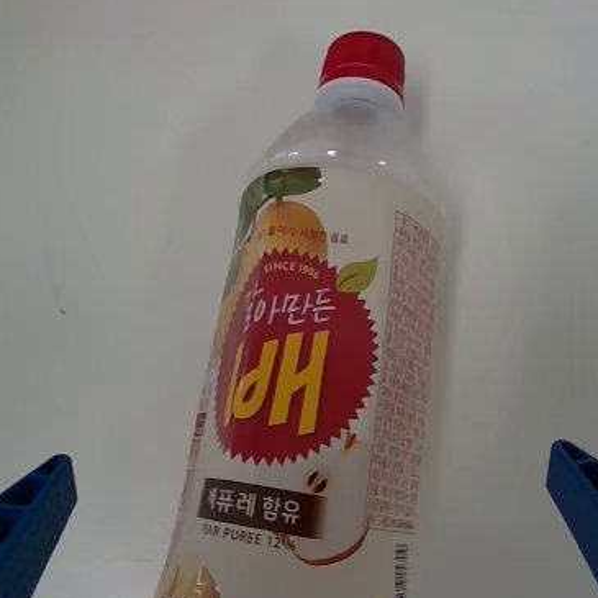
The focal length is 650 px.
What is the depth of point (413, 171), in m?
0.205
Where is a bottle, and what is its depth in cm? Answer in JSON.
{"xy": [289, 554], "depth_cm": 15.2}
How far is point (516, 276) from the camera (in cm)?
24.2
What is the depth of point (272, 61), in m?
0.283
